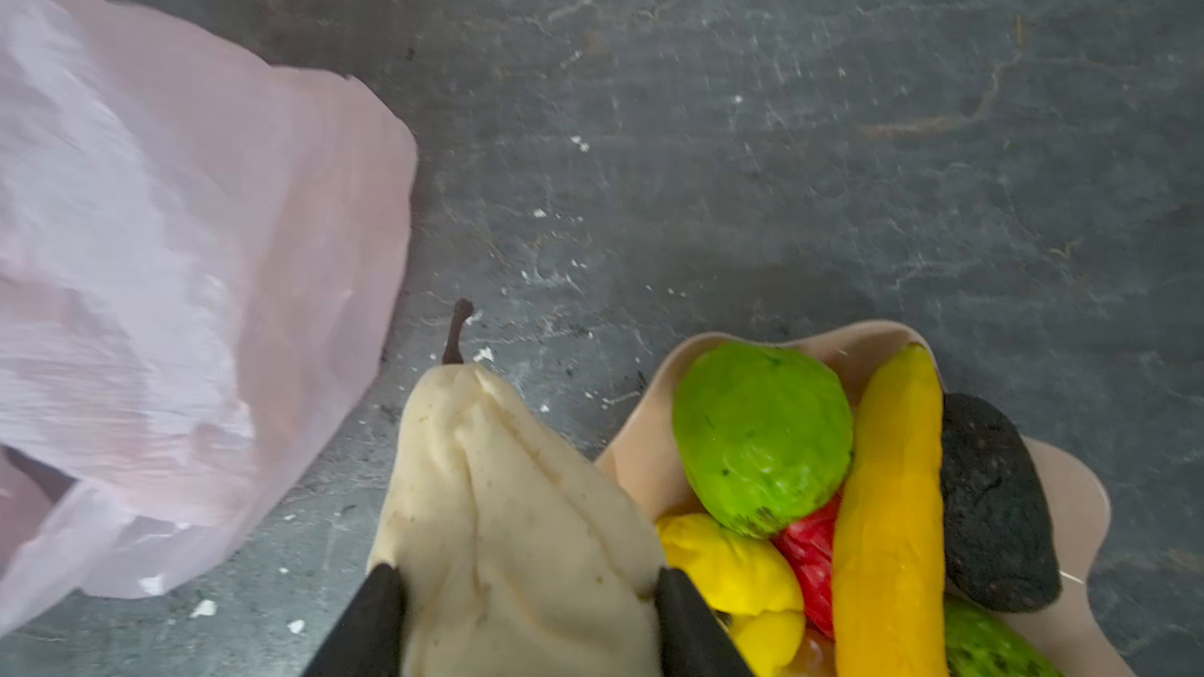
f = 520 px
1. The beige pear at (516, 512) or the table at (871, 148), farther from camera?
The table lies farther out.
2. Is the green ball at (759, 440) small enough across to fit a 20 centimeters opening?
Yes
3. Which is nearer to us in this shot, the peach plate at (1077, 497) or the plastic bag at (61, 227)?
The plastic bag is the nearer one.
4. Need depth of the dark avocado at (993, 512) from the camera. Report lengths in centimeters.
Its depth is about 21 centimeters.
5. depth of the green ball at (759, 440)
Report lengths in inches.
It's 8 inches away.
